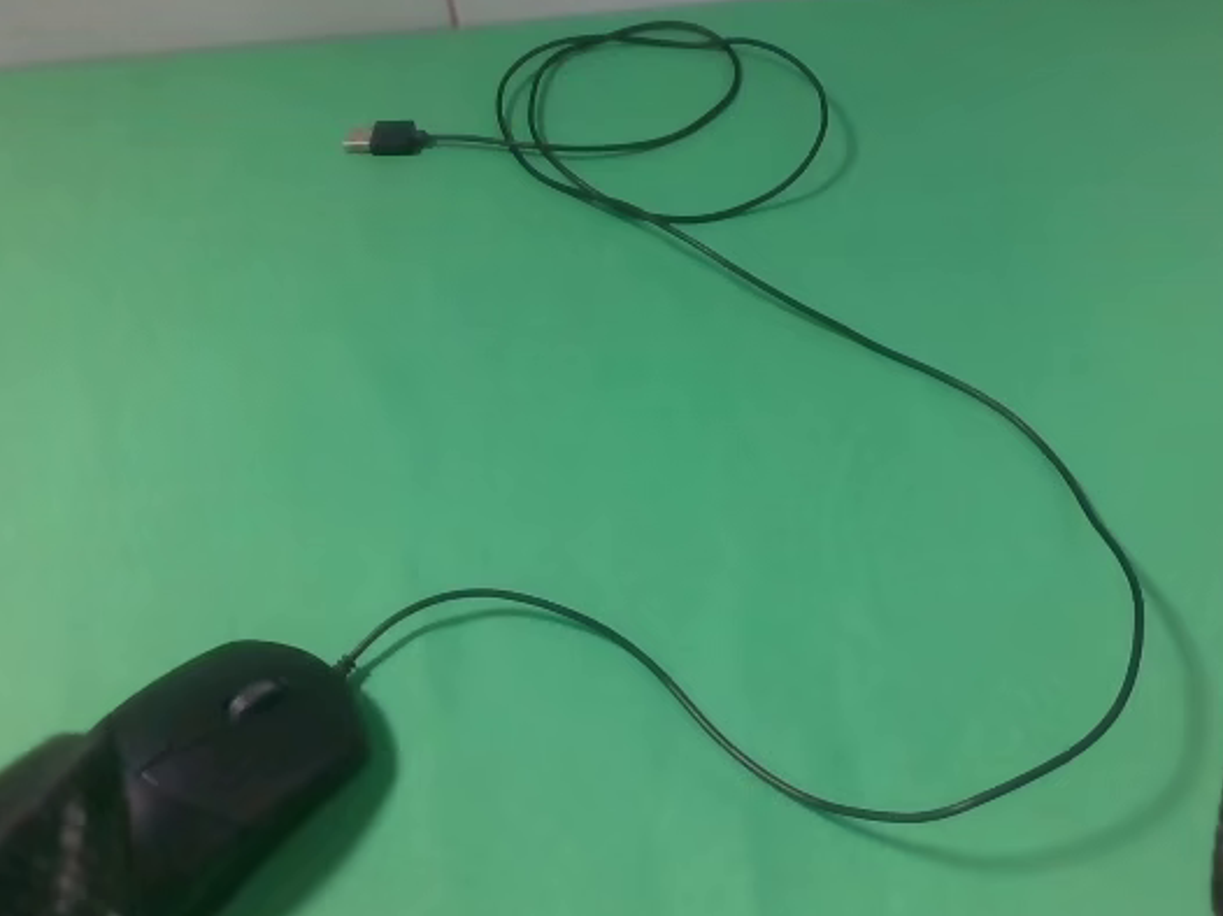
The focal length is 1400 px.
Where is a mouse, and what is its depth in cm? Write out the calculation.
Pixel: (238, 742)
Edge pixels: (123, 705), (269, 853)
Apparent span = sqrt((269 - 123)^2 + (853 - 705)^2) = 208 px
True span: about 5.9 cm
Distance = focal length * true span / apparent span = 1400 * 5.9 / 208 = 39.7 cm
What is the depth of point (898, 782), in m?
0.39
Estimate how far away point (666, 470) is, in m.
0.47
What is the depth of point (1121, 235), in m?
0.54
